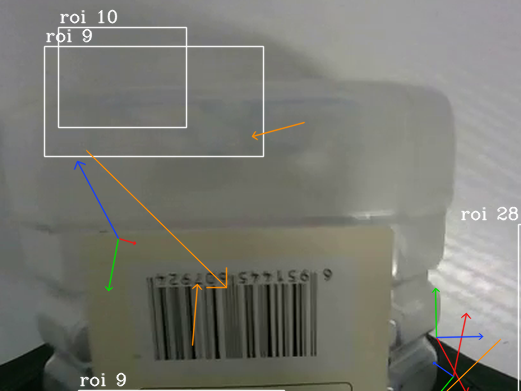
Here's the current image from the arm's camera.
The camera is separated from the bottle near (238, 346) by eighty-three millimetres.
